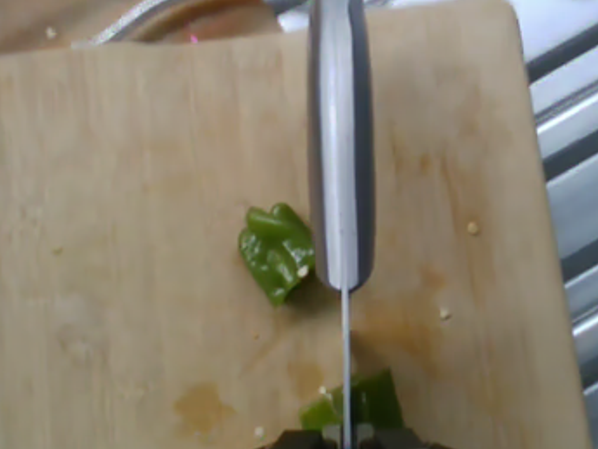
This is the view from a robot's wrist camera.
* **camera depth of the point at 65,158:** 32.3 cm
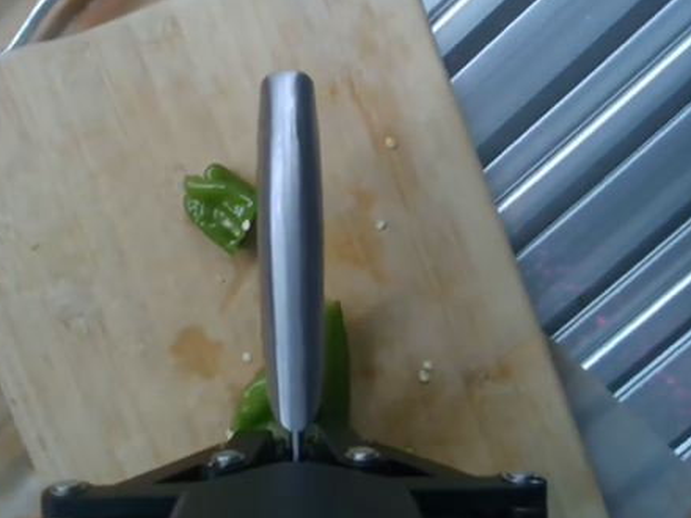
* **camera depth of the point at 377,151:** 30.4 cm
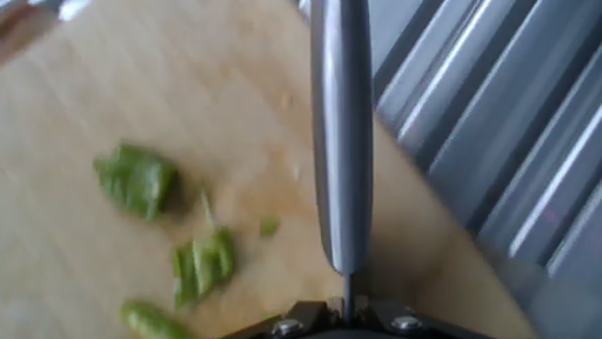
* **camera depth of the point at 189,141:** 30.0 cm
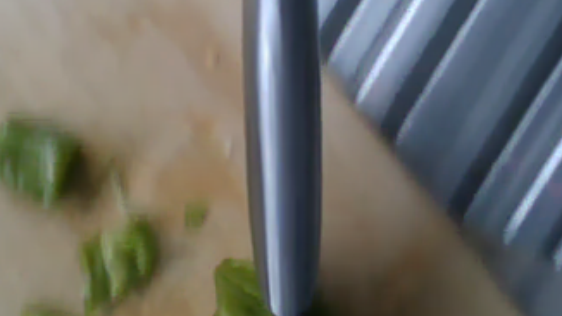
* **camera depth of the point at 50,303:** 29.2 cm
